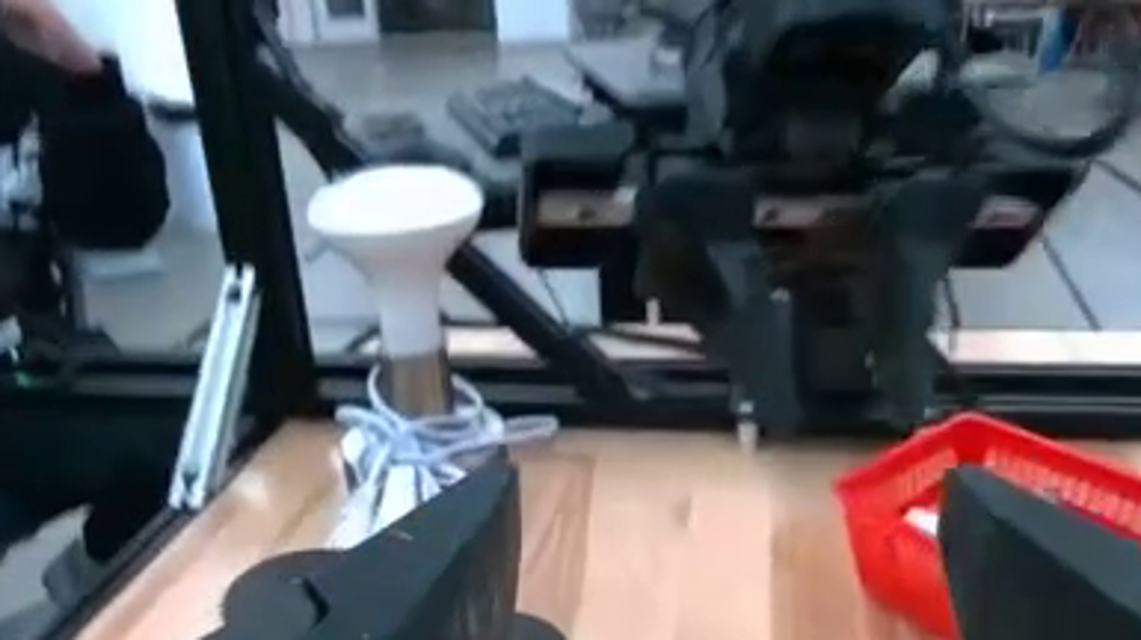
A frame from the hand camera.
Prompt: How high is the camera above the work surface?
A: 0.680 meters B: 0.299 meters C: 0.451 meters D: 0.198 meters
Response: B

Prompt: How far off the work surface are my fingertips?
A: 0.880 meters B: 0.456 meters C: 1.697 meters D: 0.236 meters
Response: D

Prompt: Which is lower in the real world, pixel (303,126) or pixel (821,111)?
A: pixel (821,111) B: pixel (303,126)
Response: B

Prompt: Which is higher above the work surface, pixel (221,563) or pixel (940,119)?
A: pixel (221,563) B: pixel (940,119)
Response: B

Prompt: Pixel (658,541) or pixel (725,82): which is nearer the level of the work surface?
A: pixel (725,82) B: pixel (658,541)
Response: B

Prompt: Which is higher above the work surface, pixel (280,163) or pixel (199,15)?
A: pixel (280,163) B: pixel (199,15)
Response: B

